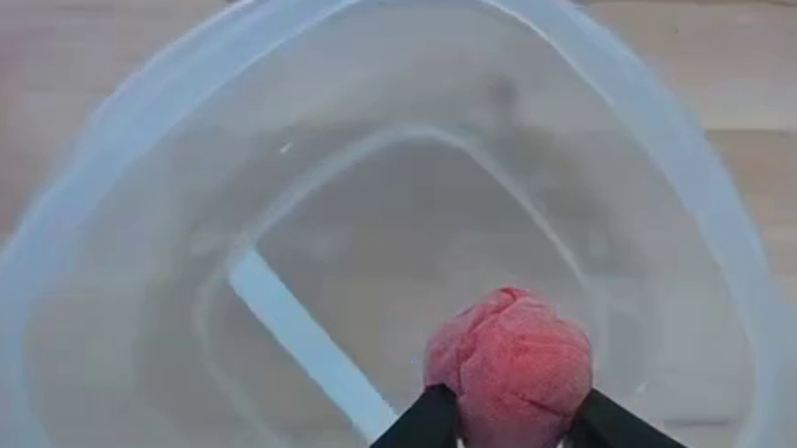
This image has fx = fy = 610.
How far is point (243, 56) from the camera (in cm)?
15.9
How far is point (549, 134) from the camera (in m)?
0.171
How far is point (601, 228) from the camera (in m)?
0.178
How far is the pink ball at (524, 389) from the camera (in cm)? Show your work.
Physical span ≈ 2.6 cm
Endpoints: (472, 307), (557, 441)
Span in pixels = √((557 - 472)² + (441 - 307)²) = 159 px
Distance from the camera = focal length · physical span / span in pixels = 610 · 2.6 / 159 = 10.0 cm
